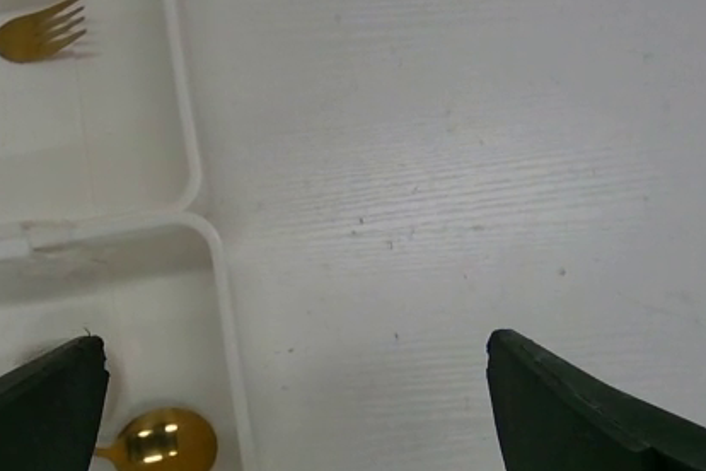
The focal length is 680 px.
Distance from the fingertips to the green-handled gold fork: 0.267 meters.
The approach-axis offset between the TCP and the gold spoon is 0.055 meters.
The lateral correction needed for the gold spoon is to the left.
